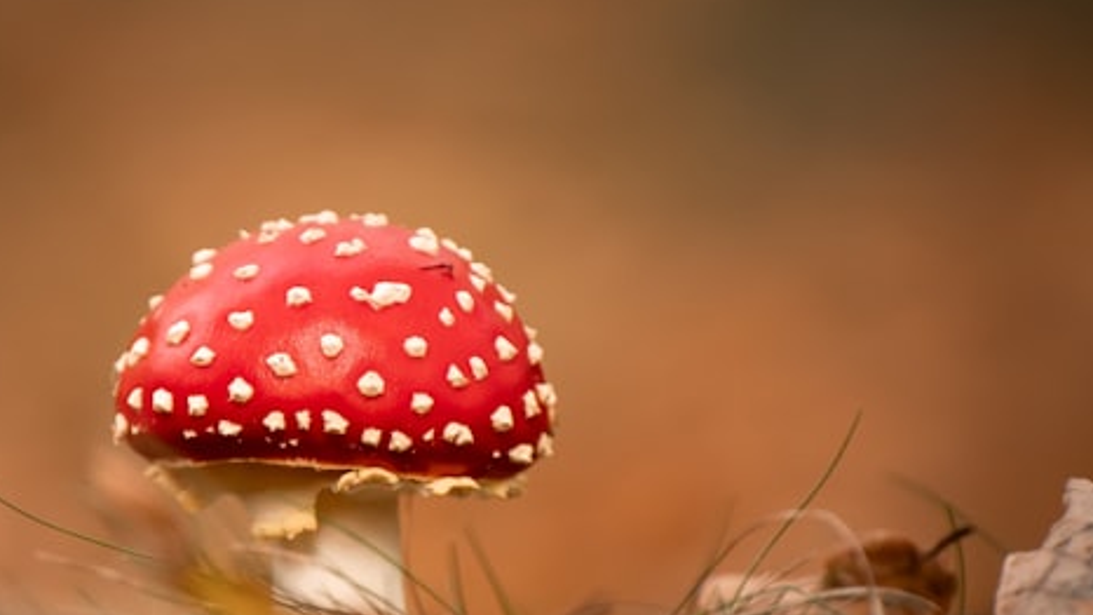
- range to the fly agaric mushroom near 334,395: 436 millimeters
